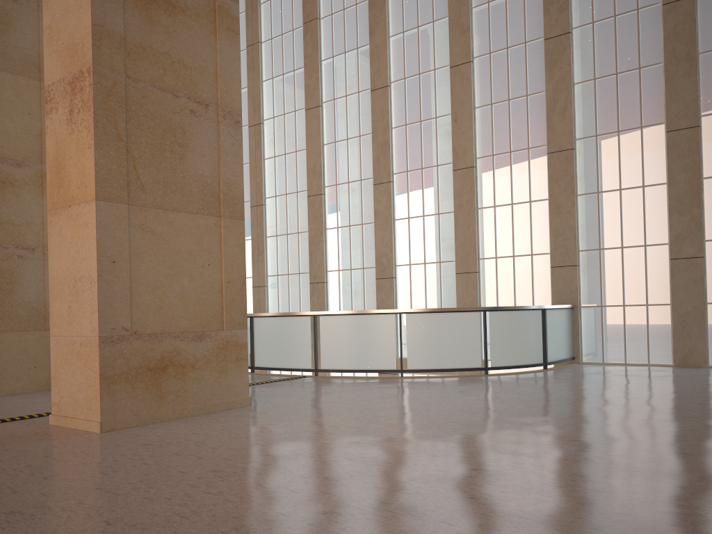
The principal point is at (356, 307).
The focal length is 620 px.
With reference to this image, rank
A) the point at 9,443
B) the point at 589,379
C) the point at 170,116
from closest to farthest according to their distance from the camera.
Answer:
the point at 9,443
the point at 170,116
the point at 589,379

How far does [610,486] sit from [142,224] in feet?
25.6

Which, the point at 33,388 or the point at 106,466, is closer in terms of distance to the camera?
the point at 106,466

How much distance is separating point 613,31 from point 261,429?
15818 millimetres

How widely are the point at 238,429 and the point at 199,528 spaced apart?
433cm

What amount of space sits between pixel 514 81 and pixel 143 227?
14200mm

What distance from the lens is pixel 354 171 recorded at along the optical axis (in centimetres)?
2357

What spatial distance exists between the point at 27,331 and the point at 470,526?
13.4 m

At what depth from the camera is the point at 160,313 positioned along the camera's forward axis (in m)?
10.2

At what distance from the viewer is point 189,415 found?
10.5m

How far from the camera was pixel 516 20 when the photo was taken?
1961cm

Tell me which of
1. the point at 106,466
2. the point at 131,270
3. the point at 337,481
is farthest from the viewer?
the point at 131,270

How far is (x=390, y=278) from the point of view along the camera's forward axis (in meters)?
22.4

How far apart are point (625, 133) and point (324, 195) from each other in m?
11.3

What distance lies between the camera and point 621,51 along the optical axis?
58.1 ft

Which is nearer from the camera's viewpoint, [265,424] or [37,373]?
[265,424]

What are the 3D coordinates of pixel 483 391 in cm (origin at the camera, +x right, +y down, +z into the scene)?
(264, 175, 1274)

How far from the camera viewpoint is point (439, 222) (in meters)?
21.3

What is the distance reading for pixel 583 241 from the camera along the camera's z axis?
60.4 feet

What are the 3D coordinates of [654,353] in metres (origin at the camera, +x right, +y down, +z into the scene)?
(8.38, 1.30, 17.26)

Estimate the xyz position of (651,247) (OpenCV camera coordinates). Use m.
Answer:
(8.29, -1.69, 17.29)

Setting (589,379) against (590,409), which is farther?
(589,379)

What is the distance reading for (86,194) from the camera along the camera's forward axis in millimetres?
9457
